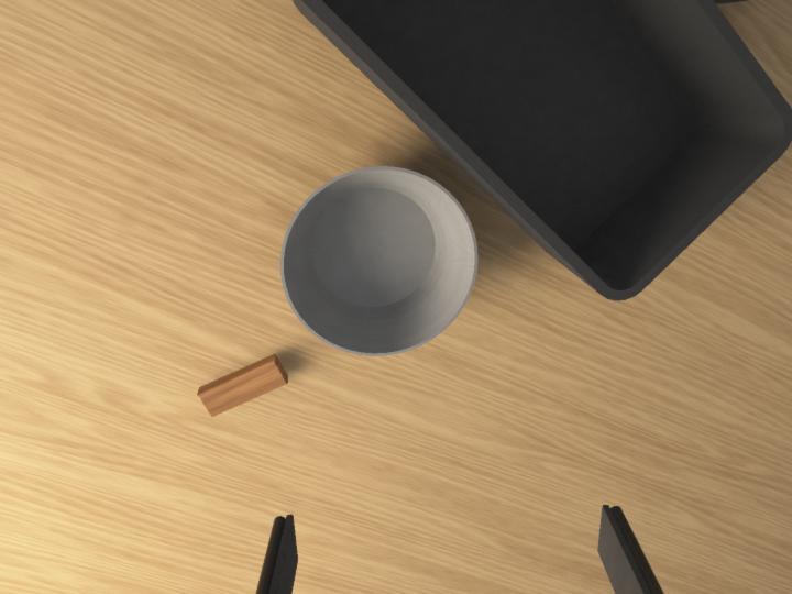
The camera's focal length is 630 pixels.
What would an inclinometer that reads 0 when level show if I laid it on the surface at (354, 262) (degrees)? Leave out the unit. 0
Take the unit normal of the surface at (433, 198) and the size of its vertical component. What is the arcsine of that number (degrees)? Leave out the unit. 25
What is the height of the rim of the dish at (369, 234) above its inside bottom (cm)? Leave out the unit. 3.5
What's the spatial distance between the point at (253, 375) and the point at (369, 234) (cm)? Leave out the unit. 11.6
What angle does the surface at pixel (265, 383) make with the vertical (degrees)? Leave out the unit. 90
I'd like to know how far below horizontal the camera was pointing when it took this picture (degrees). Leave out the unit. 68
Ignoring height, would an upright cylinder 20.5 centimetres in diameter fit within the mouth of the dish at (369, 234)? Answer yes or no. no
